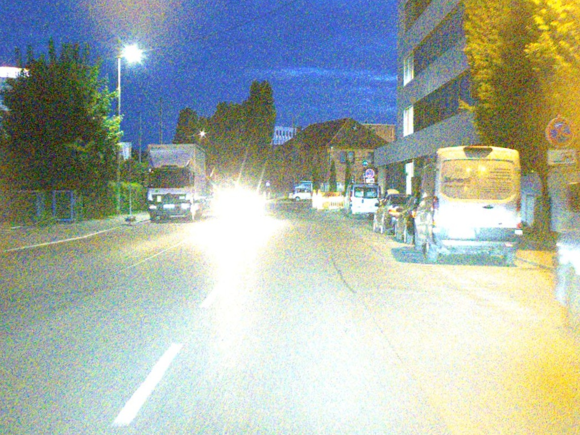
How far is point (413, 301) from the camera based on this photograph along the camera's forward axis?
12.9 metres

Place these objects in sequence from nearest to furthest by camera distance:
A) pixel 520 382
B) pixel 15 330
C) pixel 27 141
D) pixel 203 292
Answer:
1. pixel 520 382
2. pixel 15 330
3. pixel 203 292
4. pixel 27 141

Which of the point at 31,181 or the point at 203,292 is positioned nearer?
the point at 203,292

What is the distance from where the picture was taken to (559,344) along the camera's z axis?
9294 mm

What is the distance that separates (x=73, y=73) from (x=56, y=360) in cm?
4277

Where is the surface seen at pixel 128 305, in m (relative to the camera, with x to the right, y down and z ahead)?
(-2.15, 1.11, 12.37)

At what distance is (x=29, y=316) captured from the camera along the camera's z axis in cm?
1145

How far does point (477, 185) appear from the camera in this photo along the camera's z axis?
19827mm

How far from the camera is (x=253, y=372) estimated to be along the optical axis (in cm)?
776

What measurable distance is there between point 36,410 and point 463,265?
14.3 m

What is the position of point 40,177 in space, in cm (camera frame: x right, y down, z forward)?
(-1262, -197, 4687)

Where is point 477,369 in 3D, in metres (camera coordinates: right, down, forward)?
(1.63, 1.25, 7.96)

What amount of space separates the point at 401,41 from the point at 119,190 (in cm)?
2344

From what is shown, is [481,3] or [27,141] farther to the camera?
[27,141]

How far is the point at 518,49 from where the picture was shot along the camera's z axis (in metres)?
27.5

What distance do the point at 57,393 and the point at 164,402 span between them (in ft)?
2.83

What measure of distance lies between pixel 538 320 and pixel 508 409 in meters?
4.85

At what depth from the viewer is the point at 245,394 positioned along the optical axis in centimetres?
698

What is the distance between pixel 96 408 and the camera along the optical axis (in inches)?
259

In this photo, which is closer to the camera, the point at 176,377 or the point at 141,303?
the point at 176,377

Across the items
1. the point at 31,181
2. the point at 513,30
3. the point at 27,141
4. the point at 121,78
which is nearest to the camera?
the point at 513,30

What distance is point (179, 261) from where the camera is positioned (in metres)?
19.8

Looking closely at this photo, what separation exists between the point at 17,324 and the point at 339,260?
34.0 feet
